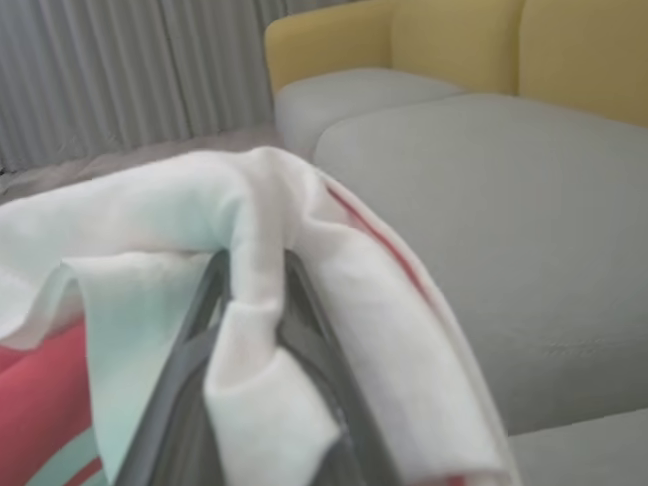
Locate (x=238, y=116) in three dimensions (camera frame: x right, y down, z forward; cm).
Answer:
(-60.9, -90.7, 343.8)

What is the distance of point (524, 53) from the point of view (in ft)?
4.648

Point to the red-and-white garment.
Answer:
[83, 245]

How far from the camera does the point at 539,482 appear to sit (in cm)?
30.5

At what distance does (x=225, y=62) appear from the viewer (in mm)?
3288

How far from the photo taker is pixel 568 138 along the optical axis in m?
0.907

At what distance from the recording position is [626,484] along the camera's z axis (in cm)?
29.7

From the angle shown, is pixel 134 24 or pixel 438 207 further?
pixel 134 24

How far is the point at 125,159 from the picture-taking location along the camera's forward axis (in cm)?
305.2

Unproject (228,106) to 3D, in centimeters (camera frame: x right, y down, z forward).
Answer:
(-67.6, -97.3, 340.5)

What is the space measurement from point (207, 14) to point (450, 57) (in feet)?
6.556

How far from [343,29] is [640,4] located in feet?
5.598

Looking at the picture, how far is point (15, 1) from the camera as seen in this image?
2902 mm

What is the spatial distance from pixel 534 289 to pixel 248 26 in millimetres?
3180

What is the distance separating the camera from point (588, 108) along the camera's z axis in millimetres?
1196

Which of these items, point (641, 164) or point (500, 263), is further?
point (641, 164)

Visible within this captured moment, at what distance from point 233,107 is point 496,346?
3.201 m

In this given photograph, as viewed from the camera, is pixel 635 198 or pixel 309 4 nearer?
pixel 635 198
